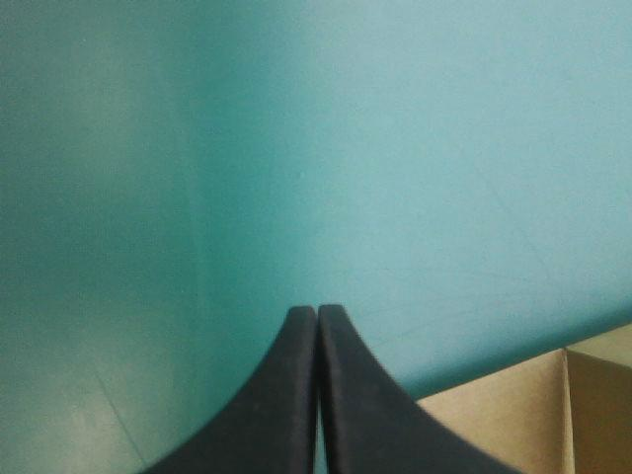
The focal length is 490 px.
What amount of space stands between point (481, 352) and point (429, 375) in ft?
0.117

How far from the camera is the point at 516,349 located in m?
0.302

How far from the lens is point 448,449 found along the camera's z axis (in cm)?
6.2

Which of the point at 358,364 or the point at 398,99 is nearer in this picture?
the point at 358,364

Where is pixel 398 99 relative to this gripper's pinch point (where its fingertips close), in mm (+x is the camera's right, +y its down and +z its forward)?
(55, -107, 204)

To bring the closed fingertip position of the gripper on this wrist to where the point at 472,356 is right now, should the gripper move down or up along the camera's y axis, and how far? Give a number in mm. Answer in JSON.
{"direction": "down", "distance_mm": 56}

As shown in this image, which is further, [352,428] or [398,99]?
[398,99]

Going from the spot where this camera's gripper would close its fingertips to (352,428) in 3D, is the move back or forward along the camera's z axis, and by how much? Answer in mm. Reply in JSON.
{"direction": "back", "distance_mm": 51}

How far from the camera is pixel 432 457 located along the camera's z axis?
2.37 inches

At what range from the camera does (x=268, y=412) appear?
0.242ft

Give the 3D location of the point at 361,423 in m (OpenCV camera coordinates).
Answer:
(0.007, 0.030, 0.070)

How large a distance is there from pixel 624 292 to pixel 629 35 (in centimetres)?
18.3

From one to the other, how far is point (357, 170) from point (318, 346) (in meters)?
0.221

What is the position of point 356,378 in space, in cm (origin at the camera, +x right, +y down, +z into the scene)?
(0.8, 2.8, 8.3)

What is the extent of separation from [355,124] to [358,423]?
0.863 feet

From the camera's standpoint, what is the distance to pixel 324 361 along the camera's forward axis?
9.4 cm

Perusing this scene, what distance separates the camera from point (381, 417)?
7.1 cm

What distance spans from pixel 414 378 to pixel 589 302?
0.401 feet

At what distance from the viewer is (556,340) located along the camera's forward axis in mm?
305

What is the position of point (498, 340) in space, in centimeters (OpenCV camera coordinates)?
(11.4, 7.8, 30.2)

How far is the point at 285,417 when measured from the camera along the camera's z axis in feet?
0.237

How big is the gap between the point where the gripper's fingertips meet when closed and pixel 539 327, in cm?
23.6

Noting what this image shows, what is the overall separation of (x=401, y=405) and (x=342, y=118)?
0.848 feet

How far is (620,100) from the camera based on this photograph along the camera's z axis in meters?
0.340
